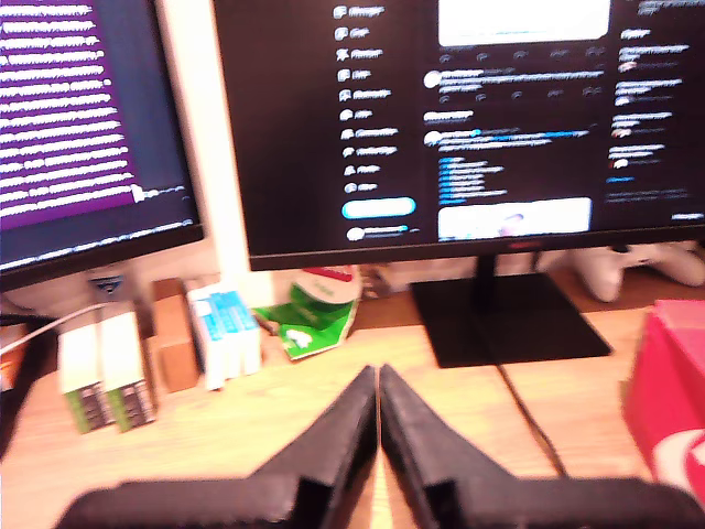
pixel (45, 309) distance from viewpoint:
57 cm
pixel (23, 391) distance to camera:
50 cm
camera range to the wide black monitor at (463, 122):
46 cm
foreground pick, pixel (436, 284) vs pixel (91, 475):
Pixel (91, 475)
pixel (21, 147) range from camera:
41 cm
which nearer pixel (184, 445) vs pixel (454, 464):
Pixel (454, 464)
